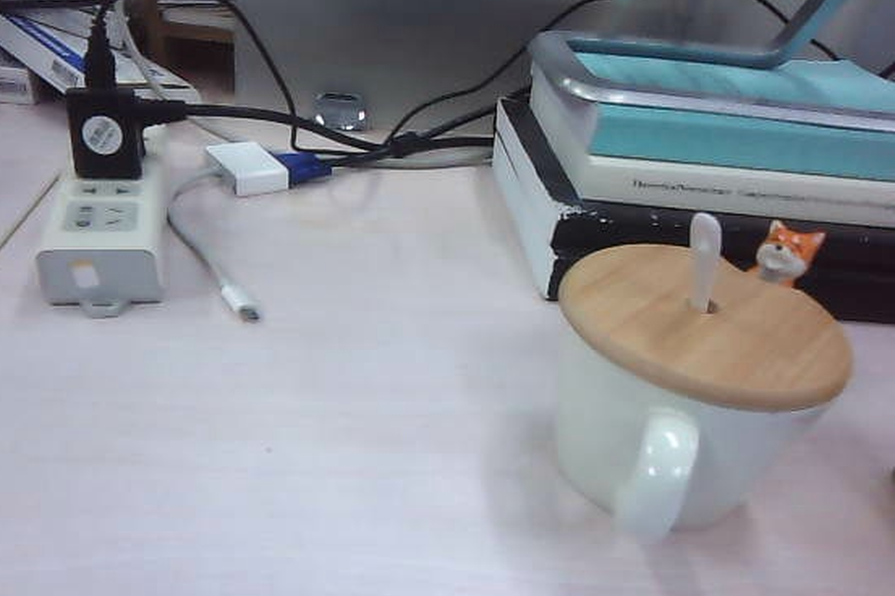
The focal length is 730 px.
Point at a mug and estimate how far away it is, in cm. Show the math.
Position in the image: (665, 459)
Edge pixels: (645, 540), (687, 397)
Size in the image = sqrt((687 - 645)^2 + (540 - 397)^2) = 149 px
True size ≈ 4.9 cm
Distance = focal length * true size / size in the image = 730 * 4.9 / 149 = 24.0 cm
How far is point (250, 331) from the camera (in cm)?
37.4
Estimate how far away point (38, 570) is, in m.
0.250
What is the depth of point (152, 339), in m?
0.361
